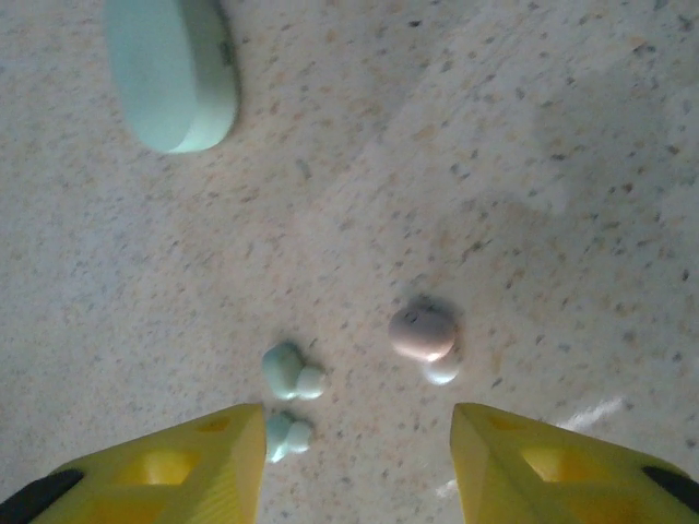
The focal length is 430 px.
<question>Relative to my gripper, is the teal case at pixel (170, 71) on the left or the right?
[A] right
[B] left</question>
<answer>B</answer>
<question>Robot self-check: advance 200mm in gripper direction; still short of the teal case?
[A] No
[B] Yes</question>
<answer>A</answer>
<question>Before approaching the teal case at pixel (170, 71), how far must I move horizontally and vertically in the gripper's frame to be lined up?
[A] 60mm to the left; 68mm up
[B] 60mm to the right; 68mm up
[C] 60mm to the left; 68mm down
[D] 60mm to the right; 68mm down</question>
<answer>A</answer>
